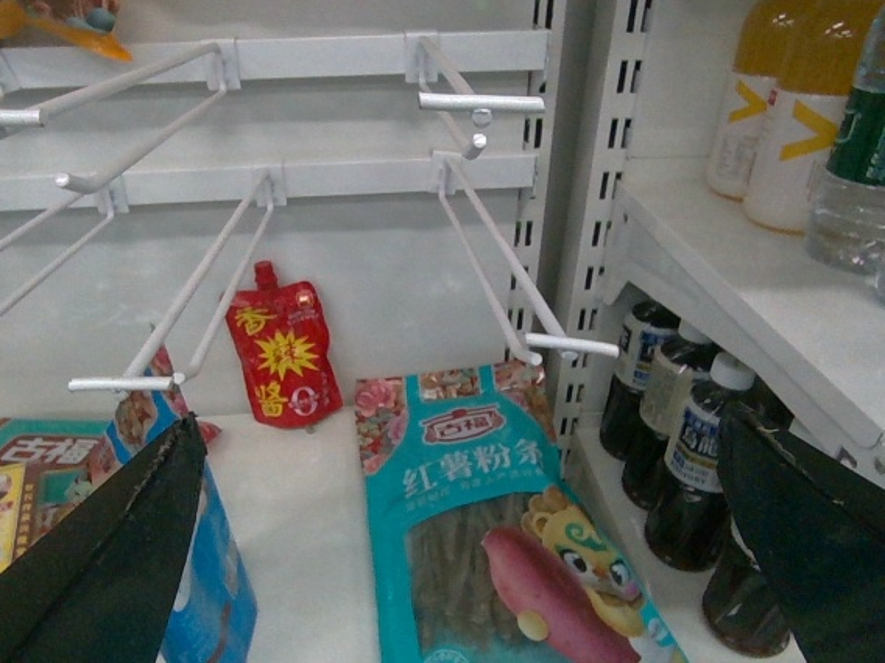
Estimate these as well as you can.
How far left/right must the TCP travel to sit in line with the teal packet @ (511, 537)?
7.6 cm to the right
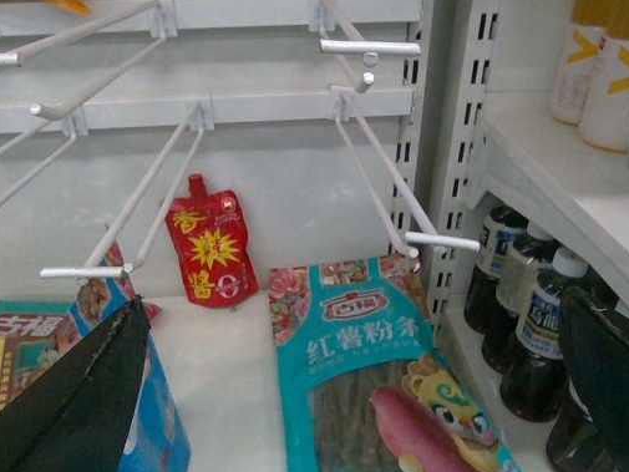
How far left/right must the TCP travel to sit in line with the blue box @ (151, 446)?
13.1 cm to the left
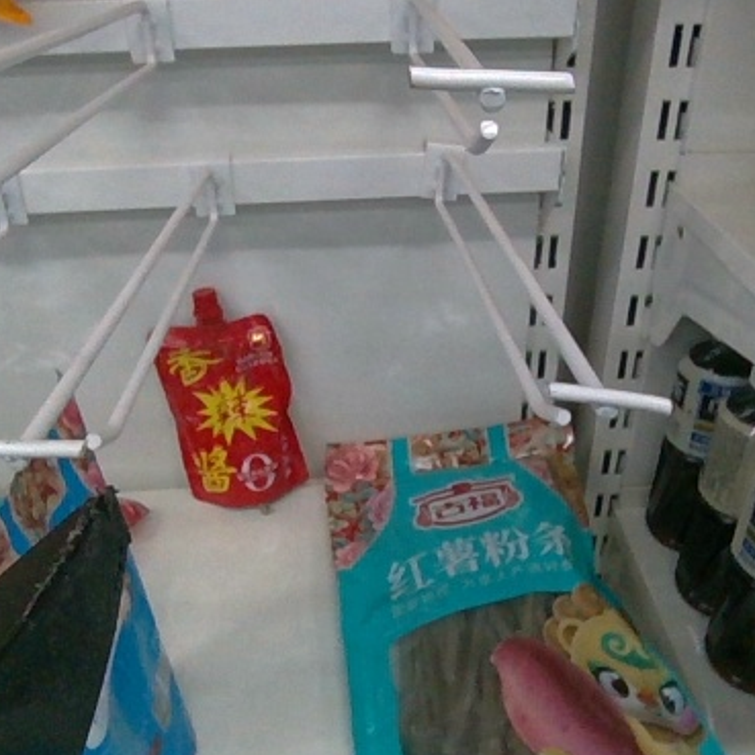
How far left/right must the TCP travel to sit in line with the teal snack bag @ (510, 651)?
6.4 cm to the right
